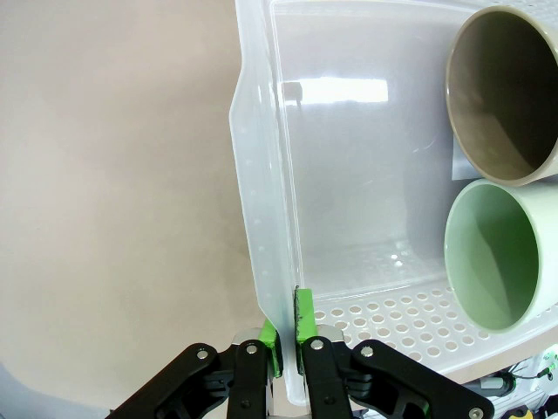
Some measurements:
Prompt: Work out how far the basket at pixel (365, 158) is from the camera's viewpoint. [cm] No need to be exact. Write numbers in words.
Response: Nineteen centimetres.

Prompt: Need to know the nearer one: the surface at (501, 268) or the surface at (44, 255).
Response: The surface at (501, 268).

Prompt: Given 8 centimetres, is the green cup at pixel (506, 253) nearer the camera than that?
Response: No.

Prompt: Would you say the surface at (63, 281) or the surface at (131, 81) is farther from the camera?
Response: The surface at (63, 281).

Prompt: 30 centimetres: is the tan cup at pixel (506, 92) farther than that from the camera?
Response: No.

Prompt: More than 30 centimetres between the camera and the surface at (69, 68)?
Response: No.

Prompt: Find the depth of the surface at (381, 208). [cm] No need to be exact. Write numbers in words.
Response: Twenty centimetres.

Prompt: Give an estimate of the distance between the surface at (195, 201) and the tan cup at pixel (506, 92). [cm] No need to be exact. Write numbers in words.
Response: Twenty-two centimetres.

